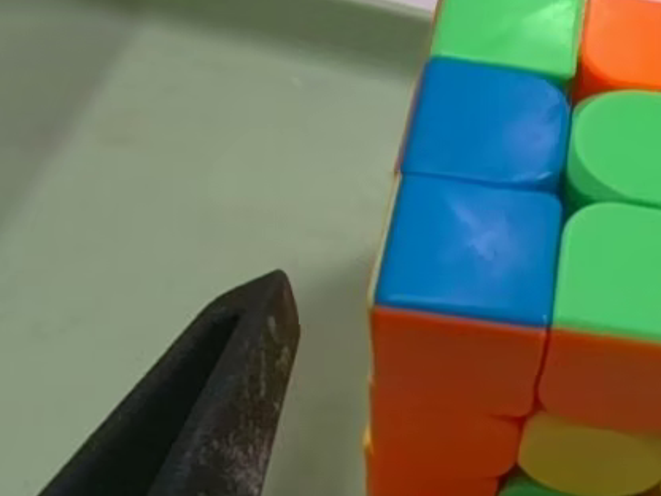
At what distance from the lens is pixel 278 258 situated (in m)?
0.18

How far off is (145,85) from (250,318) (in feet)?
0.34

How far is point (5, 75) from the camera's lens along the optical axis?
0.691 feet

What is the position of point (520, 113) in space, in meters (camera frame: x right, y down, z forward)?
(0.022, -0.016, 0.121)

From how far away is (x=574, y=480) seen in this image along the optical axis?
126 millimetres

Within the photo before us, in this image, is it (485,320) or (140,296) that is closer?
(485,320)

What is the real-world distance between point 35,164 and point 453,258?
10.9 centimetres

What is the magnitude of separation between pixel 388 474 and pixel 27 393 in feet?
0.20

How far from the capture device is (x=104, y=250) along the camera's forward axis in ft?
0.60

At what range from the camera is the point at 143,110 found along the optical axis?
205 millimetres

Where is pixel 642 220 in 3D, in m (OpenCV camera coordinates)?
(0.034, -0.003, 0.110)

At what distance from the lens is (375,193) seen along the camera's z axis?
0.624 ft

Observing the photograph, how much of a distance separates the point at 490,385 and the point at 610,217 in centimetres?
2.3

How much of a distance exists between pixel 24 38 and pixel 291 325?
0.11 m

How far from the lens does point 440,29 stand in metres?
0.13

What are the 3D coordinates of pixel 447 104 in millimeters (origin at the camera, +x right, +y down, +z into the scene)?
(14, -17, 122)

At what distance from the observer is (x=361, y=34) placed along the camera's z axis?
0.20 metres

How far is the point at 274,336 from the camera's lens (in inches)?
4.66
